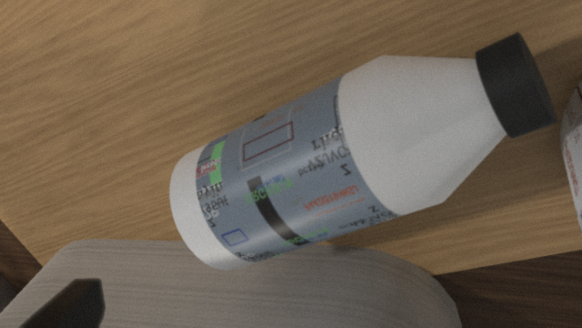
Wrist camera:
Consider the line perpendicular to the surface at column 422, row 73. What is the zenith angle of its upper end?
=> Approximately 74 degrees.
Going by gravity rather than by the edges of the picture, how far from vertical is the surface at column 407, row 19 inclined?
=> Approximately 90 degrees.
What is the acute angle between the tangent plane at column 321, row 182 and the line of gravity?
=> Approximately 75 degrees.
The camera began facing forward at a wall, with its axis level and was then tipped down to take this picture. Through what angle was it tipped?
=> Approximately 52 degrees.
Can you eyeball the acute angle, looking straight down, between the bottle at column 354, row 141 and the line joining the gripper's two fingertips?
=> Approximately 33 degrees.
